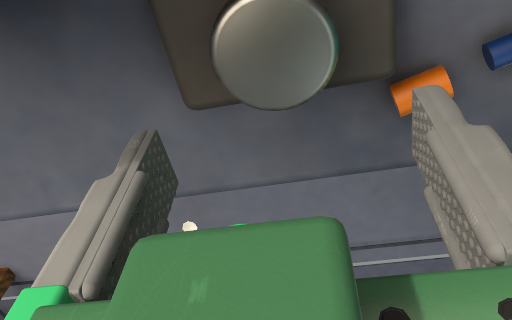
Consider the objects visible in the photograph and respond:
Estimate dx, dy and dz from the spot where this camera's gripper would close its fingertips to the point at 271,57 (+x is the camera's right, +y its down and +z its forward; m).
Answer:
(-0.004, -0.036, 0.015)

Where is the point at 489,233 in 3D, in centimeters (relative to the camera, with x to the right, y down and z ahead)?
(5.0, 1.6, 8.6)

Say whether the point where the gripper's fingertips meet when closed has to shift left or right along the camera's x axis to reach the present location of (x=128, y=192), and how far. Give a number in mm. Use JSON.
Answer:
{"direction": "left", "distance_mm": 51}

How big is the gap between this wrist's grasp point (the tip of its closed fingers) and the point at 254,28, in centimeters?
4.8

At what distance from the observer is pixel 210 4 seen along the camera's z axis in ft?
0.639

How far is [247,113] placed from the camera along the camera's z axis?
26.3 centimetres

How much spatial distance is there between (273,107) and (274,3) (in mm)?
46

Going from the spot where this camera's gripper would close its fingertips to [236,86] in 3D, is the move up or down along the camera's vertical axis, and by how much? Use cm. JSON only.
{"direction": "up", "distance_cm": 2.5}

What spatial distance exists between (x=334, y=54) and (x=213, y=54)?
0.051 meters

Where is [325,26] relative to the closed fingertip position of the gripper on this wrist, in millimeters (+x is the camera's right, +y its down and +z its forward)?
(17, -46, 6)

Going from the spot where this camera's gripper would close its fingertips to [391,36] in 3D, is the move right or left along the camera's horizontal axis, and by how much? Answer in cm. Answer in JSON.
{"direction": "right", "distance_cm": 5.6}

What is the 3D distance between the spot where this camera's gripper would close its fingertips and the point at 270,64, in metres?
0.037

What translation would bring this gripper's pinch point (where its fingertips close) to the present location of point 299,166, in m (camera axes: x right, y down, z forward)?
(0.020, 0.012, 0.129)

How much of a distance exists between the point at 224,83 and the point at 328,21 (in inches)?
2.03

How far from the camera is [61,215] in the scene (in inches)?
58.66

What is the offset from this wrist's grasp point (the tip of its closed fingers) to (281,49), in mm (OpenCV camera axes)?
(0, -39, 12)

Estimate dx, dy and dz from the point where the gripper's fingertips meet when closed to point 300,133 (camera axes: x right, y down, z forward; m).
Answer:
(0.019, -0.010, 0.113)

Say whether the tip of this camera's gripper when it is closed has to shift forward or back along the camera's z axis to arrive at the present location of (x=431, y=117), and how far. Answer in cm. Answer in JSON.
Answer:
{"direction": "back", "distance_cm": 3.3}

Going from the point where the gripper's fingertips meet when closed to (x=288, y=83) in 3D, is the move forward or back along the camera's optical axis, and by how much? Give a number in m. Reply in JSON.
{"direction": "forward", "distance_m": 0.021}

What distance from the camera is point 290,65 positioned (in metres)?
0.174
